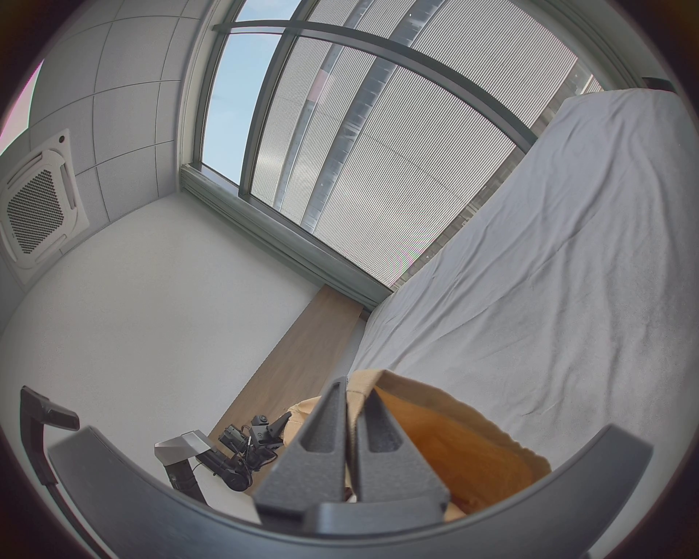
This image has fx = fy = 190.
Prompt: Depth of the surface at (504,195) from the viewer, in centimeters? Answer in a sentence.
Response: Along the camera's viewing axis, the surface at (504,195) is 66.2 centimeters out.

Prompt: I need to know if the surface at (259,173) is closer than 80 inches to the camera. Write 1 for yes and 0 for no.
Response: 1

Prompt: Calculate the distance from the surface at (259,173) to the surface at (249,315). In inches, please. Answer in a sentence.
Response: As the crow flies, the surface at (259,173) to the surface at (249,315) is 48.3 inches.

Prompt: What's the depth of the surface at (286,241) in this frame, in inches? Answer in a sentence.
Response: The distance between the lens and the surface at (286,241) is 58.2 inches.

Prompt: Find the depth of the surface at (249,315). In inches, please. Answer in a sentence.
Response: From the viewpoint of this photo, the surface at (249,315) is 48.3 inches away.

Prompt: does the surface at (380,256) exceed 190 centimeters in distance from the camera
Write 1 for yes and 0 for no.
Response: 0

